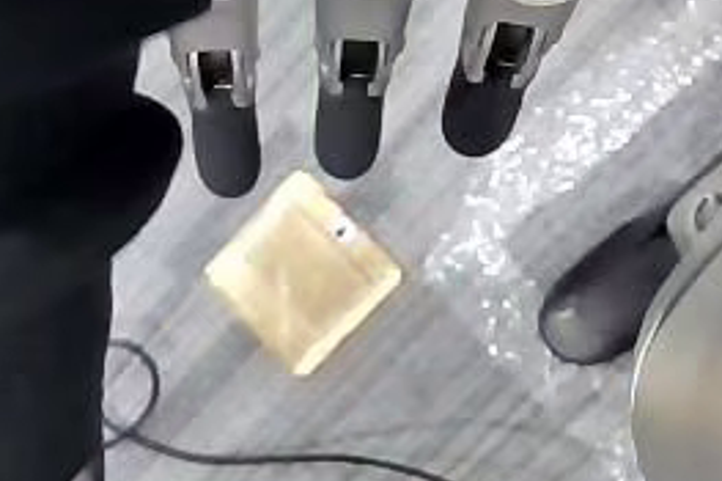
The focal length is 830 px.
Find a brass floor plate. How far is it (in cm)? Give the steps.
Position in the image: (306, 278)
Edges: (246, 328), (353, 221)
Span in the image = sqrt((353 - 246)^2 + (328 - 221)^2) = 151 px
True span: about 11.3 cm
Distance from the camera = focal length * true span / span in the image = 830 * 11.3 / 151 = 62.1 cm
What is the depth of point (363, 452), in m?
0.607
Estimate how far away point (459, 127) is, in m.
0.182
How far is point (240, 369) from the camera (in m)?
0.626
